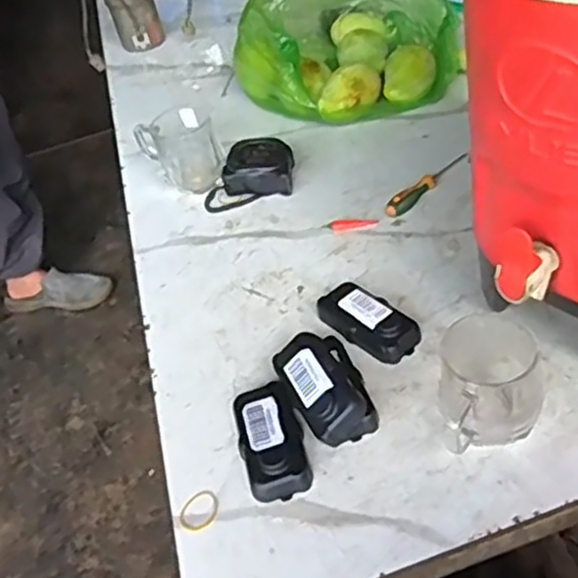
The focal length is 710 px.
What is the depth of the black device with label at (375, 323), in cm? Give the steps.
Opposite edges: (323, 295), (415, 350)
Real size: about 10.4 cm
Apparent size = sqrt((415 - 323)^2 + (350 - 295)^2) = 107 px
Distance from the camera = focal length * real size / apparent size = 710 * 10.4 / 107 = 69.0 cm
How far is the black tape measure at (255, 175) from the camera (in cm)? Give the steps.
Opposite edges: (205, 197), (293, 174)
Real size: about 11.3 cm
Apparent size = sqrt((293 - 205)^2 + (197 - 174)^2) = 91 px
Distance from the camera = focal length * real size / apparent size = 710 * 11.3 / 91 = 88.2 cm
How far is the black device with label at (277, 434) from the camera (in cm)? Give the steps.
Opposite edges: (256, 387), (287, 500)
Real size: about 9.9 cm
Apparent size = sqrt((287 - 256)^2 + (500 - 387)^2) = 117 px
Distance from the camera = focal length * real size / apparent size = 710 * 9.9 / 117 = 60.1 cm
